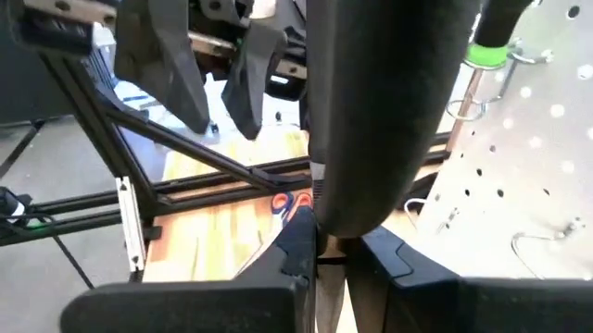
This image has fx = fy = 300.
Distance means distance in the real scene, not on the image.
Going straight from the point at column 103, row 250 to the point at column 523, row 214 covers 65.4 inches.
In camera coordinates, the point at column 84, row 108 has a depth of 15.4 inches.
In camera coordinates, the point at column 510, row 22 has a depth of 6.7 inches.
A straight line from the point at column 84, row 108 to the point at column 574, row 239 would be 20.4 inches long.
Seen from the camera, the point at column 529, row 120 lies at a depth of 8.0 inches.
